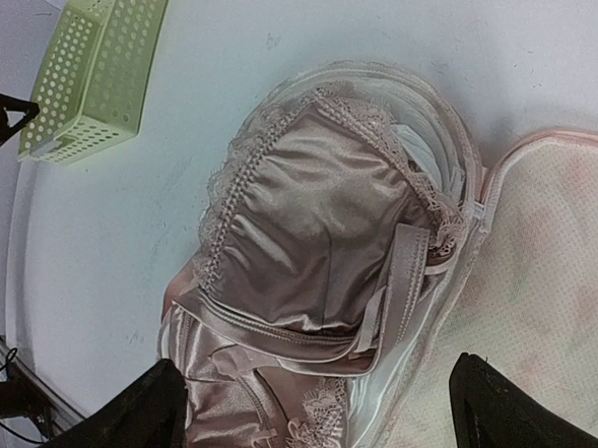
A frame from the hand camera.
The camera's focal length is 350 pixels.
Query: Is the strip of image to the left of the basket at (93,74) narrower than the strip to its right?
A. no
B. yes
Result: B
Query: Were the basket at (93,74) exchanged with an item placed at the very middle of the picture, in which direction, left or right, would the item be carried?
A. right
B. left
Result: B
